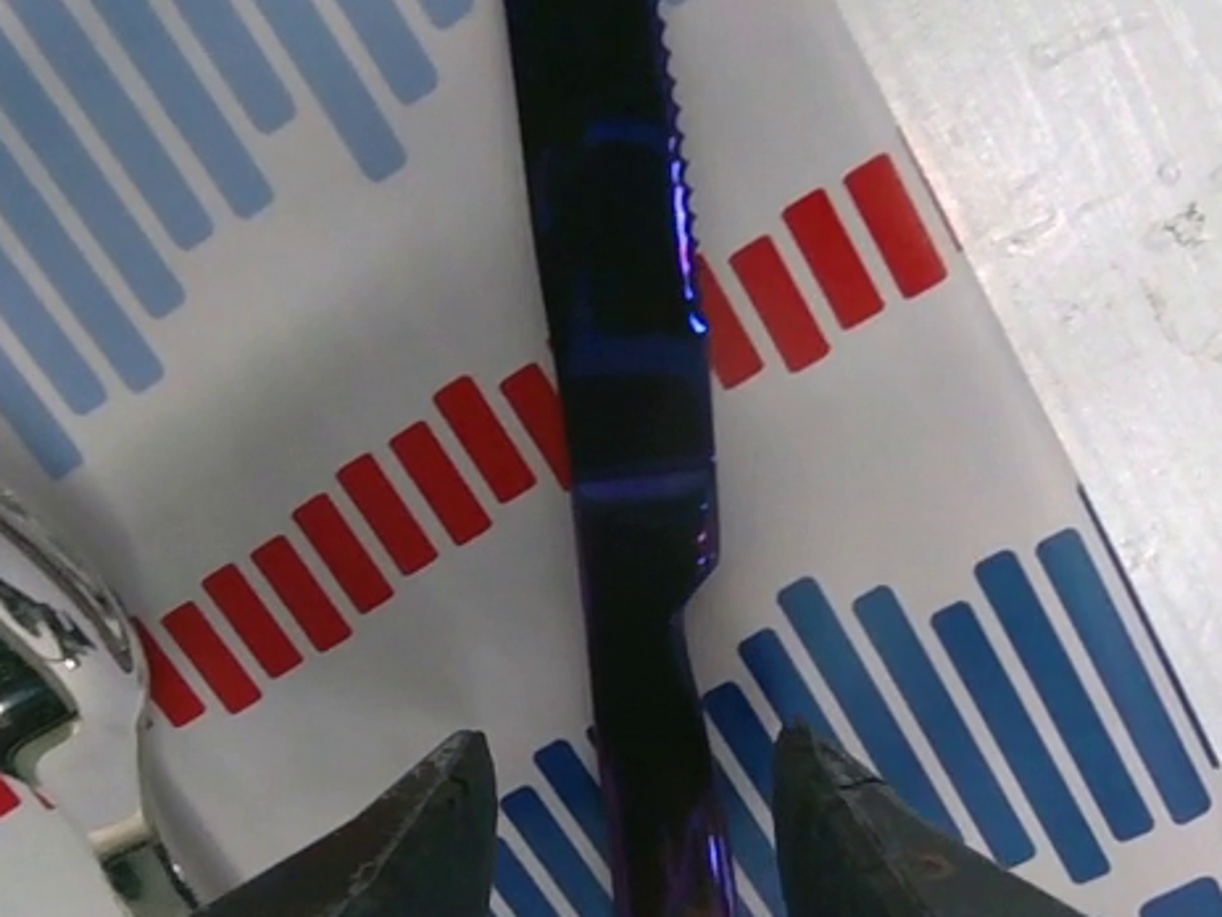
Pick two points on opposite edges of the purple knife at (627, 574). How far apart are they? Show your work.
Physical span: about 1.8 cm
Opposite edges: (580, 580), (716, 563)
Span in the image = sqrt((716 - 580)^2 + (580 - 563)^2) = 137 px
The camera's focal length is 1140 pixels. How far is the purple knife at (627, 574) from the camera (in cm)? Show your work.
Distance = focal length * physical span / span in the image = 1140 * 1.8 / 137 = 15.0 cm
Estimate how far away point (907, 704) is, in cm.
15.8
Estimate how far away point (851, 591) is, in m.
0.153
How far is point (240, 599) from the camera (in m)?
0.154
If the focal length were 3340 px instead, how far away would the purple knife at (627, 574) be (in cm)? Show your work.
Distance = focal length * physical span / span in the image = 3340 * 1.8 / 137 = 43.9 cm
